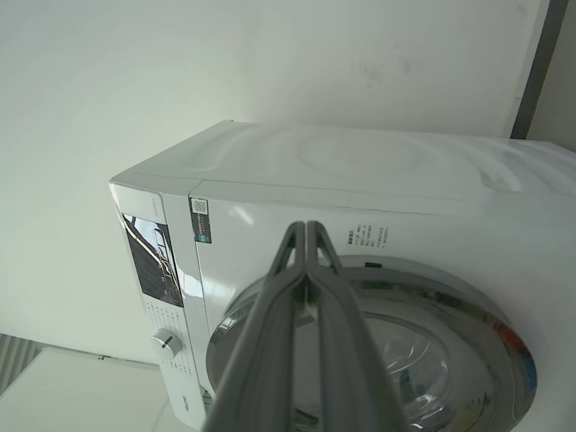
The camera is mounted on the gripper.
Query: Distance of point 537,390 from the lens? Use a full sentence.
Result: The image puts point 537,390 at a depth of 436 mm.
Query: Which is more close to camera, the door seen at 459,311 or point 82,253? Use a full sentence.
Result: Comparing the door seen at 459,311 and point 82,253, the smaller distance from the camera belongs to the door seen at 459,311.
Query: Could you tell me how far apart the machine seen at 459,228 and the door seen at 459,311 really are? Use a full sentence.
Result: Measured in 3D, the distance from the machine seen at 459,228 to the door seen at 459,311 is 96 mm.
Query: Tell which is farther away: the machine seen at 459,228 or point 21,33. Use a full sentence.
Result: In terms of distance to the camera, between the machine seen at 459,228 and point 21,33 the larger belongs to point 21,33.
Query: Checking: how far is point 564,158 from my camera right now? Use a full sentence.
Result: The depth of point 564,158 is 577 mm.
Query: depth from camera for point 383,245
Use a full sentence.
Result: Point 383,245 lies at roughly 357 mm from the camera.
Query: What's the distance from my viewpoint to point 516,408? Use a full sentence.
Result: Point 516,408 sits 399 mm from the camera.
